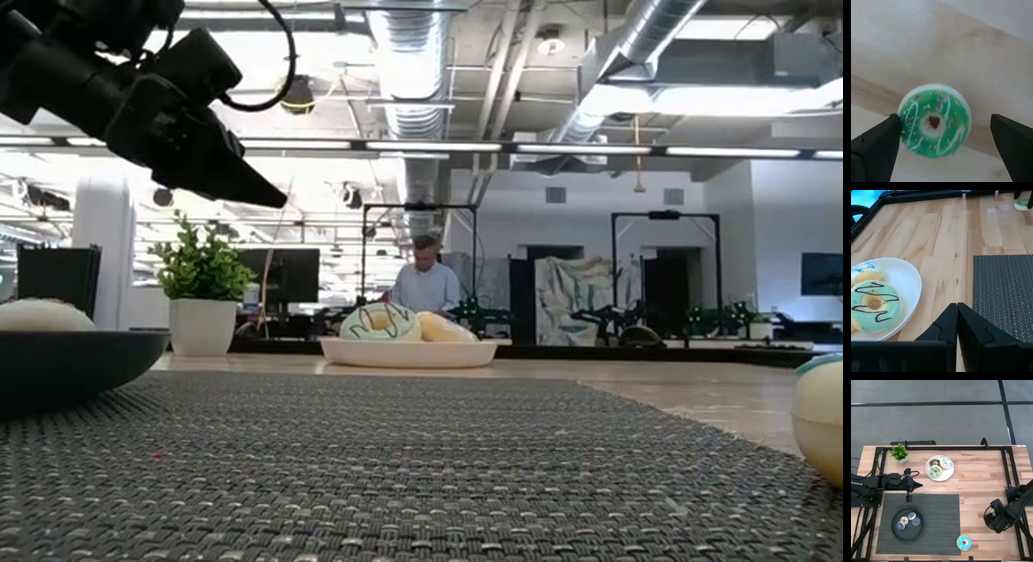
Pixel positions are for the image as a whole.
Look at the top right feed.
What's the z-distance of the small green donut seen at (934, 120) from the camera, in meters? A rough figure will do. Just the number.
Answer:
0.10
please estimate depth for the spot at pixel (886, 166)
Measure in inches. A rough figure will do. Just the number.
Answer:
3
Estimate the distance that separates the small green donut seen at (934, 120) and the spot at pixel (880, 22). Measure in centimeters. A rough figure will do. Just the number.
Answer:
7
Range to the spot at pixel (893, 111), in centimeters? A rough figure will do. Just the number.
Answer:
11
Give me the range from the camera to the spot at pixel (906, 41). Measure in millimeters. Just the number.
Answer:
106
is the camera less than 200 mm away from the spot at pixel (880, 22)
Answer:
Yes
